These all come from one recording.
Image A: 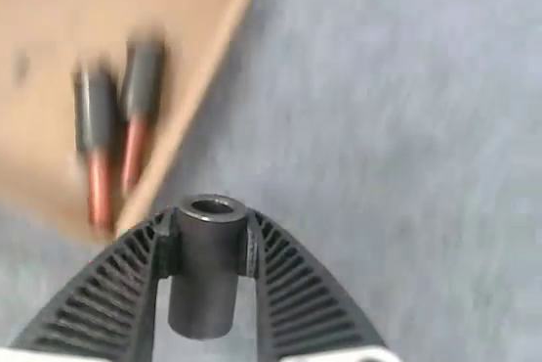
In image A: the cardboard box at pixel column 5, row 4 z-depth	9.3 in
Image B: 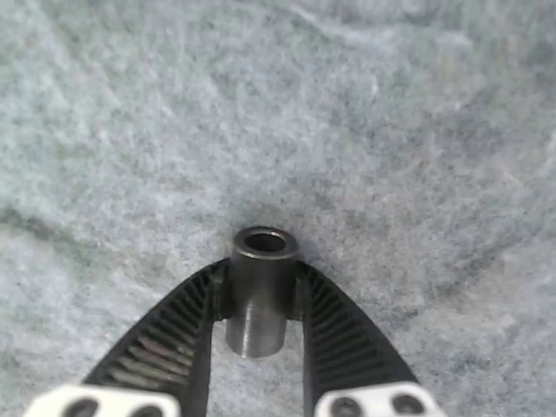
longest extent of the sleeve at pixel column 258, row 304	1.5 in
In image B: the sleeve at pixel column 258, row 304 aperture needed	0.7 in
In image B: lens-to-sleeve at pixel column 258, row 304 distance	4.2 in
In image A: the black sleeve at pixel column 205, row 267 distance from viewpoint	4.4 in
